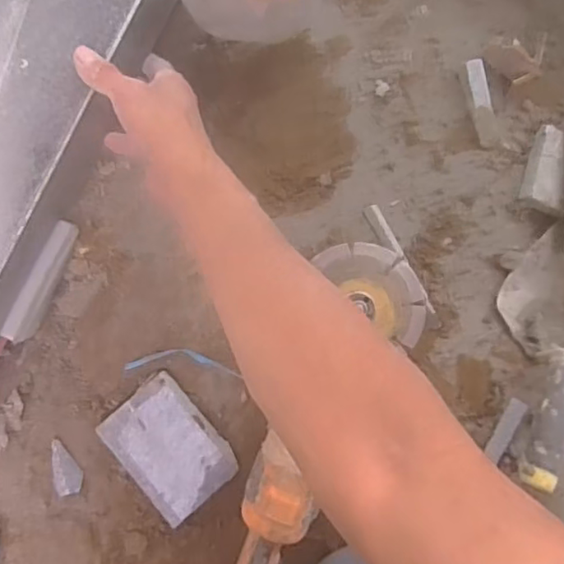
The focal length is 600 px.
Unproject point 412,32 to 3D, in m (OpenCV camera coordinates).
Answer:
(0.133, -0.256, 0.601)

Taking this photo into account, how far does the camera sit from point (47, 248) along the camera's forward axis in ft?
1.751

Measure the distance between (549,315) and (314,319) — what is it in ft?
1.158

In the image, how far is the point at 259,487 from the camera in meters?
0.544

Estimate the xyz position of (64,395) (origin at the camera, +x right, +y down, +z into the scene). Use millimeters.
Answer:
(-220, 114, 611)

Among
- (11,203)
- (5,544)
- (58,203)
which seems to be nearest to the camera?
(11,203)

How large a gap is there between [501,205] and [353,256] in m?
0.199

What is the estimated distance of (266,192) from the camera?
0.594 metres

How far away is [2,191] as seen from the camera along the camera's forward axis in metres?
0.473

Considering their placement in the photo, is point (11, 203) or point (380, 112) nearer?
point (11, 203)

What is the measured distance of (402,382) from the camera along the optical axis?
1.092 feet

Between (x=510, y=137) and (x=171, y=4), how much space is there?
362mm

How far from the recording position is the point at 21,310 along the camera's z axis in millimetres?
538

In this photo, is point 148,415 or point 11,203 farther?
point 148,415

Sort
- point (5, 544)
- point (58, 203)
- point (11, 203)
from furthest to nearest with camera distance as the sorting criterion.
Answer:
point (5, 544)
point (58, 203)
point (11, 203)

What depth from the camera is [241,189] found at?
0.420 m

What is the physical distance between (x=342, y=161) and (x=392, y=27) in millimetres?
148

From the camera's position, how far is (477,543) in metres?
0.248

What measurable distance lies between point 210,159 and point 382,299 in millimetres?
185

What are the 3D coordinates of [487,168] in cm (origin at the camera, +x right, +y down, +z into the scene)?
(20.9, -11.6, 61.2)

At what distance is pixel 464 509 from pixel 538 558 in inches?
1.39

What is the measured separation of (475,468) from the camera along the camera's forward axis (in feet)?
0.962

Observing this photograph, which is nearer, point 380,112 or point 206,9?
point 206,9
